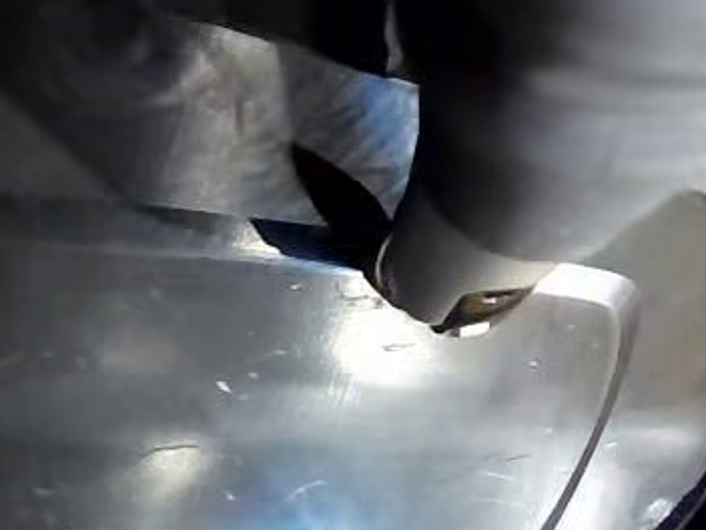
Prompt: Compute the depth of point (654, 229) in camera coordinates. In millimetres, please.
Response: 146 mm.

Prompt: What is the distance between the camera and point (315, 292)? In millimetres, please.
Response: 124 mm.

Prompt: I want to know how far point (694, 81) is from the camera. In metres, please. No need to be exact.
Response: 0.06 m.

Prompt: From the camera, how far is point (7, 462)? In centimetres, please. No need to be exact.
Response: 12 cm.

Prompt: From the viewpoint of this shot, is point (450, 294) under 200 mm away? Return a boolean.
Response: True

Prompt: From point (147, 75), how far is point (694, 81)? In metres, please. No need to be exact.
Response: 0.09 m.

